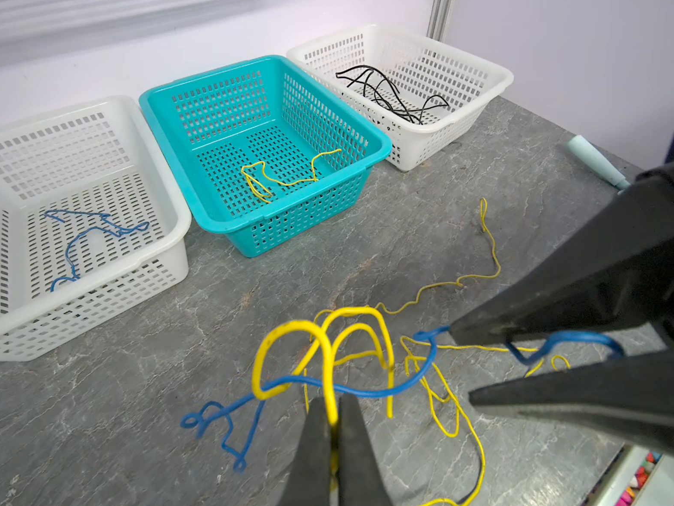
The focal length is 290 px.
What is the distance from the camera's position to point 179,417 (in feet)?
0.967

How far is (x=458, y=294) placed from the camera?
1.247ft

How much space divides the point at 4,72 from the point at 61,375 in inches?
15.99

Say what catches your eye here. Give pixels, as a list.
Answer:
- yellow cable (289,325)

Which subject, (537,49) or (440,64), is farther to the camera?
(537,49)

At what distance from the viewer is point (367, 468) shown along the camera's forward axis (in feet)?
0.215

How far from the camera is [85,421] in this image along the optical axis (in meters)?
0.291

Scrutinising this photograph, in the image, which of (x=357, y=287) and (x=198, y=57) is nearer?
(x=357, y=287)

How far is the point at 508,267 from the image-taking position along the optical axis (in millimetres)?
404

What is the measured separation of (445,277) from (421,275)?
0.032 metres

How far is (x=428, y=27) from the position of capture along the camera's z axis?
77.6 centimetres

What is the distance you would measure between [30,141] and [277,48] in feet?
1.462

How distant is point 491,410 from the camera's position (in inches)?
4.24

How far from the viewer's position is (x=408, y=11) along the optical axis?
2.347 feet

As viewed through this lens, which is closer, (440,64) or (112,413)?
(112,413)

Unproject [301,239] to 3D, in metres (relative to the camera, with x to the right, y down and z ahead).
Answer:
(-0.052, -0.018, 0.426)

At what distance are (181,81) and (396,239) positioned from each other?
1.437 ft

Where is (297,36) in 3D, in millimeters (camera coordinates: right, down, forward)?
(-83, -419, 596)
